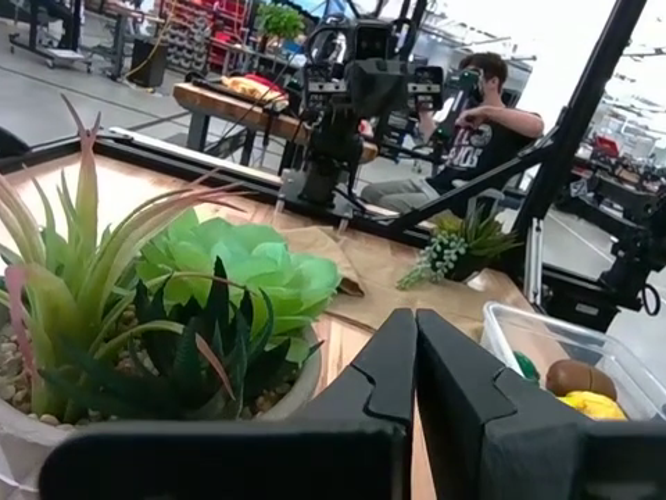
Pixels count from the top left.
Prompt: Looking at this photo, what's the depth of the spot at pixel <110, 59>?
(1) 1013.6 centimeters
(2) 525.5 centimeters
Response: (2)

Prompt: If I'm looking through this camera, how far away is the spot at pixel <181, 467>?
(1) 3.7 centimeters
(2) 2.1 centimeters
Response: (1)

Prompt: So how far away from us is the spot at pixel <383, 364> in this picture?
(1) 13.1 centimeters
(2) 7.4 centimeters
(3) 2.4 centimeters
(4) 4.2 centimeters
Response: (2)

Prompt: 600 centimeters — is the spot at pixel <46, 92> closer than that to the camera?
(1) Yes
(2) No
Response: (1)

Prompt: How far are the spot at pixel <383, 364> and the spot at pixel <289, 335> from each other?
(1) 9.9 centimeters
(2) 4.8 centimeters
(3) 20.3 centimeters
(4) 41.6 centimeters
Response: (1)

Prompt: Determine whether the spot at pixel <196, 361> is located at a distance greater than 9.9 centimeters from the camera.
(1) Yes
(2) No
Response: (1)

